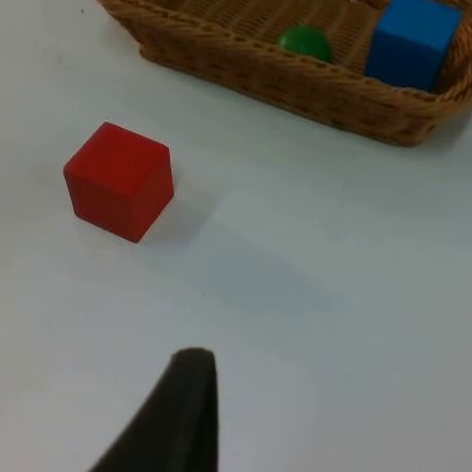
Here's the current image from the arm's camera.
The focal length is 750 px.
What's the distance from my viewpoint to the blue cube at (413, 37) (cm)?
51.7
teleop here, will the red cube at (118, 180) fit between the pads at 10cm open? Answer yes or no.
yes
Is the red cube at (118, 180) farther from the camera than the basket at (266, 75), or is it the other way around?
basket
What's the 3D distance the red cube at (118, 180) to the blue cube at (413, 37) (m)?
0.223
